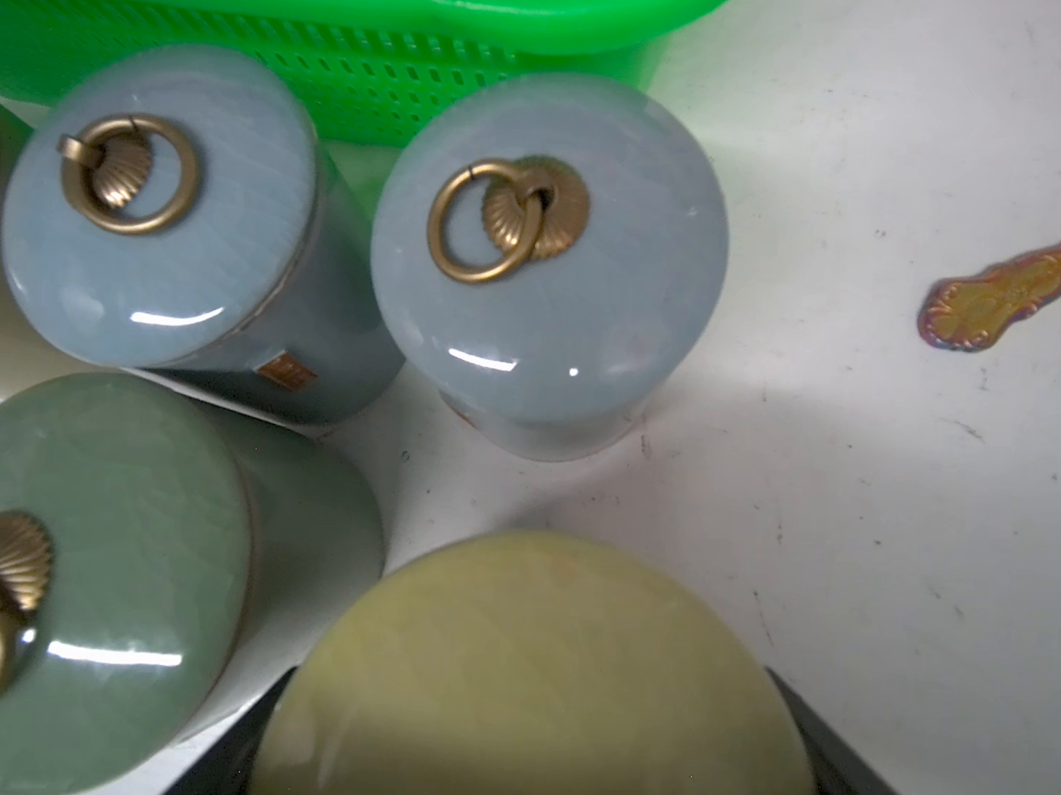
How far should the jaws open to grab the light blue canister located at [549, 333]? approx. 75 millimetres
Which is the more faraway one, the light blue canister located at [549, 333] or the basket? the basket
please estimate depth for the tea canister located at [133, 551] approx. 94 millimetres
